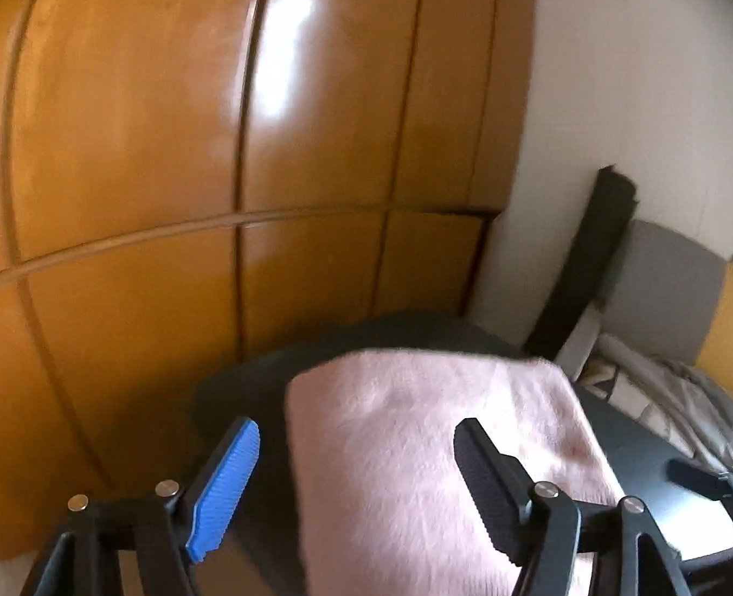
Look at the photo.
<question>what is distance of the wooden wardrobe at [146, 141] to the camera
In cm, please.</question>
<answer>roughly 37.5 cm</answer>
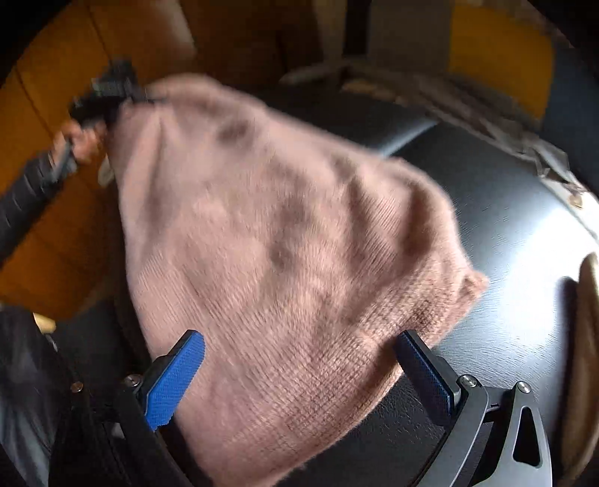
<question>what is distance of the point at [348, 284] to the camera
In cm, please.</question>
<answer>roughly 12.8 cm</answer>
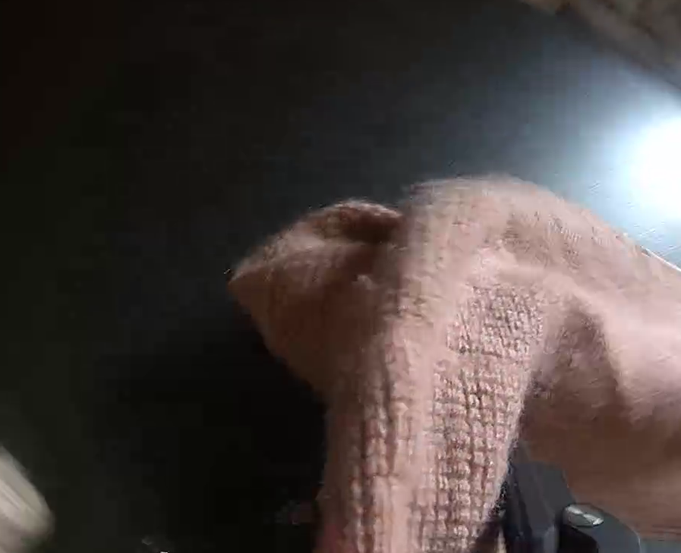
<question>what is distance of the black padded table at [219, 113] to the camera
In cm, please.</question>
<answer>roughly 20.4 cm</answer>
